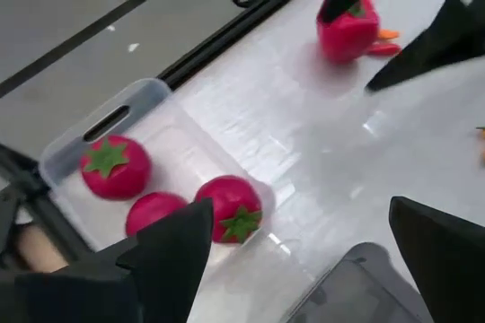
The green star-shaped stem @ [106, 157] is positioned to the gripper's left.
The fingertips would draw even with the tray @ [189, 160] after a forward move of twenty-four centimetres.
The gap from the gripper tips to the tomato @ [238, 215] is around sixteen centimetres.
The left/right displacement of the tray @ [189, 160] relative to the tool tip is eleven centimetres to the left.
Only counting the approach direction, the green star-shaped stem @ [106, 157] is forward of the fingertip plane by seventeen centimetres.
